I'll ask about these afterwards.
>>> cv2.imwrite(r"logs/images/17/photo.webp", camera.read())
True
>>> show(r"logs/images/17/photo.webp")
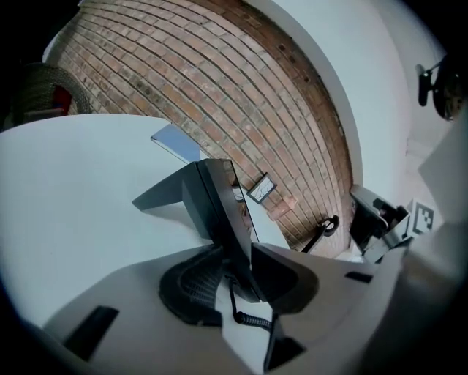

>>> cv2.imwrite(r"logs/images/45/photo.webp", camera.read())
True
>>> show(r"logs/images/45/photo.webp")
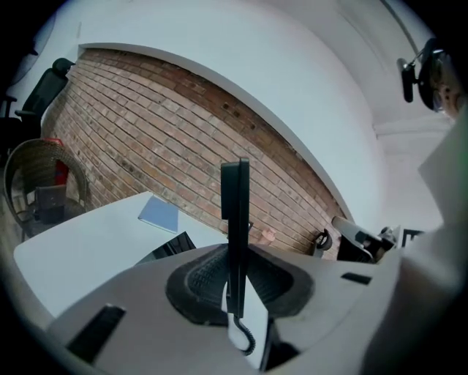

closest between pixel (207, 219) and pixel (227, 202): Pixel (227, 202)
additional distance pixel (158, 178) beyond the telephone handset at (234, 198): 16.3 inches
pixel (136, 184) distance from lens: 19.0 inches
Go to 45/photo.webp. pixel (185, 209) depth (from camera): 22.0 inches
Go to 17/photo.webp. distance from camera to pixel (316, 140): 19.3 inches
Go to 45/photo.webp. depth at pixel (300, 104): 18.8 inches
